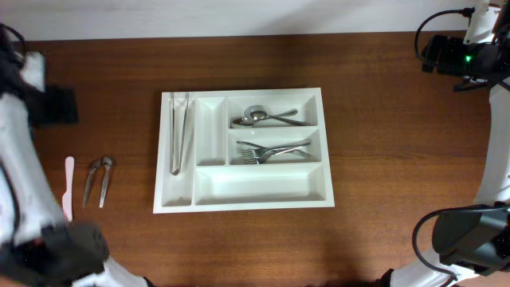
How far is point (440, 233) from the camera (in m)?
0.513
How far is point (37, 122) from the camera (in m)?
0.610
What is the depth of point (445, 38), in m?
0.661
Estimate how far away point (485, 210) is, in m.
0.427
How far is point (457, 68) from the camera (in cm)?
65.1
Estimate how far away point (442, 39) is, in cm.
66.1
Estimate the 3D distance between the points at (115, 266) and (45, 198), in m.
0.205
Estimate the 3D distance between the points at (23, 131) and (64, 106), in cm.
20.2
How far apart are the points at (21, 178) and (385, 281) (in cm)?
64.9
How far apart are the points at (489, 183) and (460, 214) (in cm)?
5.2
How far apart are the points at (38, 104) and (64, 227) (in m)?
0.256
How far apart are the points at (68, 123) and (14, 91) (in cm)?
18.2
